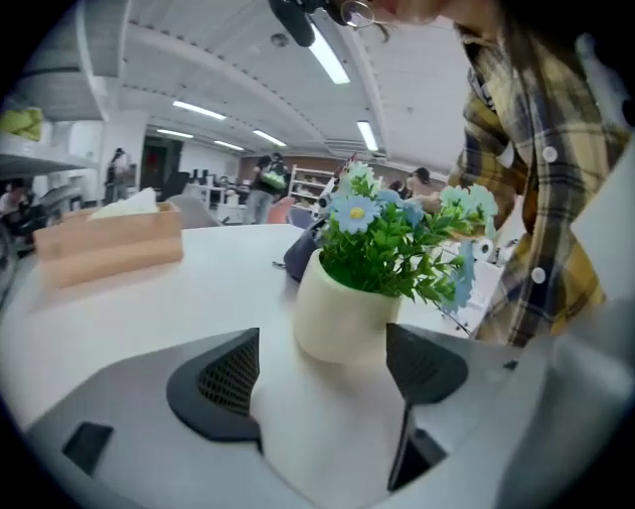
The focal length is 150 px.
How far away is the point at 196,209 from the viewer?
2.690 feet

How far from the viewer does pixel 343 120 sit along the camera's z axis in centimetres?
277.3

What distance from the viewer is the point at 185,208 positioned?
0.764 meters

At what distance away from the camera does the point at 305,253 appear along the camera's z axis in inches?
8.20

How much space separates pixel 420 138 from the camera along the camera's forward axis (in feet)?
8.078

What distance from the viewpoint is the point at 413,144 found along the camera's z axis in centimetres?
282.2

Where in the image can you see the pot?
(342,317)

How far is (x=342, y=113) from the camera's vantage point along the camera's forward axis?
8.202 feet

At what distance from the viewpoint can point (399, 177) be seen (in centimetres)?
389.4

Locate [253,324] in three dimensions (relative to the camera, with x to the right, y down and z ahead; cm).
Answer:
(-6.5, 7.0, 14.0)
